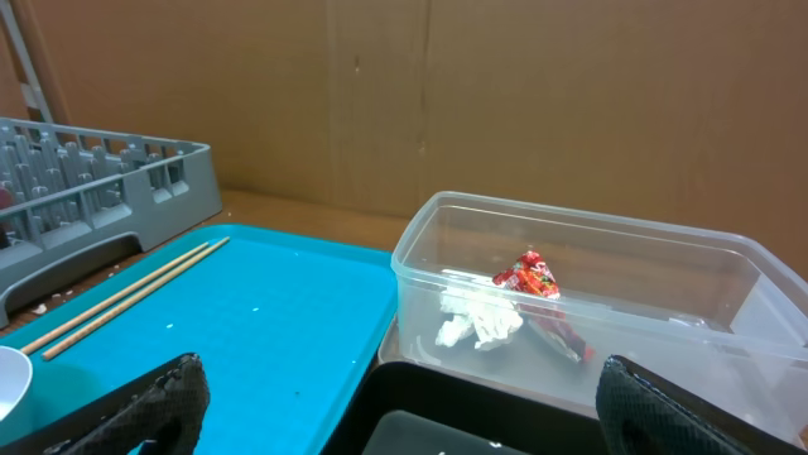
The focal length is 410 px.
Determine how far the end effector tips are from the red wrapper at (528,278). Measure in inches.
Looks like 13.8 inches.
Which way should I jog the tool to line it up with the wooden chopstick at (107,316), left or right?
The answer is left.
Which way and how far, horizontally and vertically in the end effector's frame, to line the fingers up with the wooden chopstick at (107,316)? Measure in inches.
Move 11.1 inches left and 6.6 inches down.
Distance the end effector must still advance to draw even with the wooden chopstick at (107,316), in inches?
About 9.5 inches.
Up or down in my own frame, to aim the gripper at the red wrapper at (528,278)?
Shift down.
